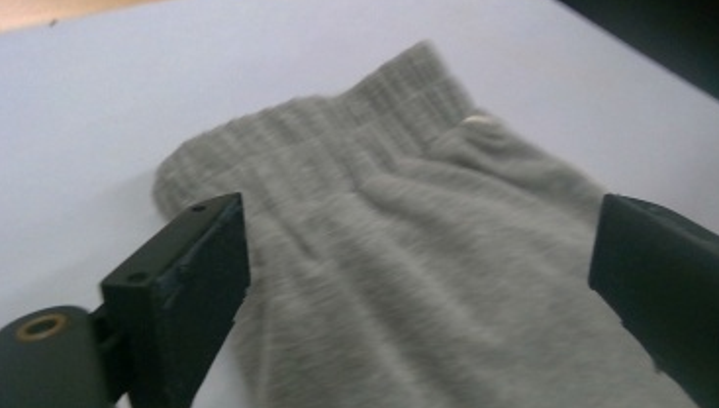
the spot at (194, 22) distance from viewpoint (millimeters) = 257
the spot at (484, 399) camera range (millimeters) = 132
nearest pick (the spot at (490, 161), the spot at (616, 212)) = spot at (616, 212)
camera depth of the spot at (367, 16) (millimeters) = 310
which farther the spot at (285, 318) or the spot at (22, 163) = spot at (22, 163)
